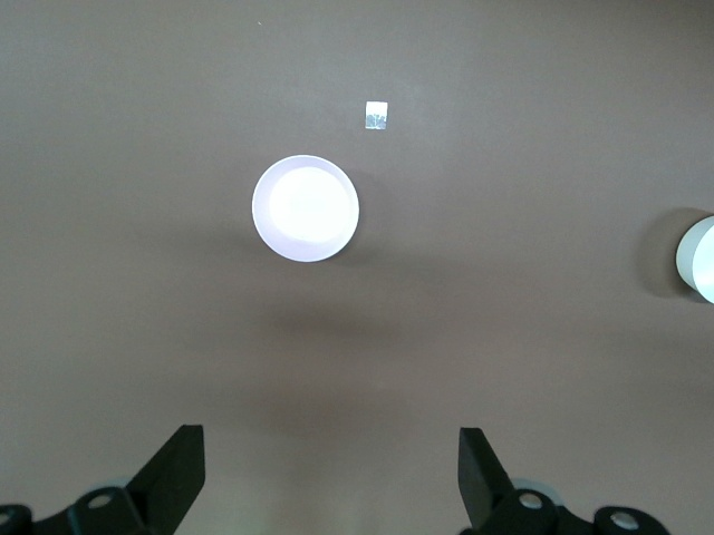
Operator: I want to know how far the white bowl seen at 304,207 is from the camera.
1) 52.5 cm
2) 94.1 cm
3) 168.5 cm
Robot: 1) 52.5 cm
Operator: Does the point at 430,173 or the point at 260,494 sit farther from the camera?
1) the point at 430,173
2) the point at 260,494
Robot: 2) the point at 260,494
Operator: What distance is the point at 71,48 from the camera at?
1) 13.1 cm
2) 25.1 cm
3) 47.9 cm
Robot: 3) 47.9 cm
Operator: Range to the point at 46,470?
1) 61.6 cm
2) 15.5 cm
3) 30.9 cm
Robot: 1) 61.6 cm
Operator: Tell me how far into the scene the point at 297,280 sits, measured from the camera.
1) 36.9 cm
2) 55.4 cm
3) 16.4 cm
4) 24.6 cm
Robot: 2) 55.4 cm
